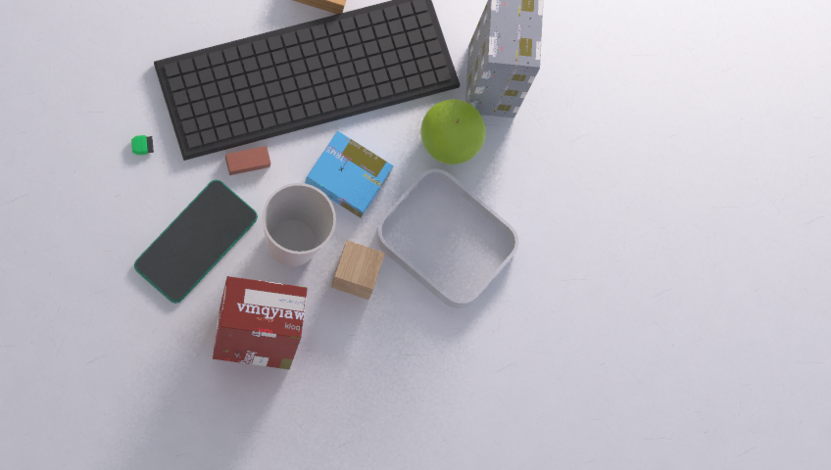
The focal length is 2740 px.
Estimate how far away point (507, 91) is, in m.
3.329
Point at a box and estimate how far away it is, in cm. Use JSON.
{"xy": [349, 173], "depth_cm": 334.8}
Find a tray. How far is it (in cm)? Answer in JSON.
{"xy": [447, 238], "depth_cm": 336.5}
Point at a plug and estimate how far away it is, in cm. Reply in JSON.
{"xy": [142, 145], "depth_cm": 334.0}
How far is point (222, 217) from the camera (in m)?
3.331
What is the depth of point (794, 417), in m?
3.362
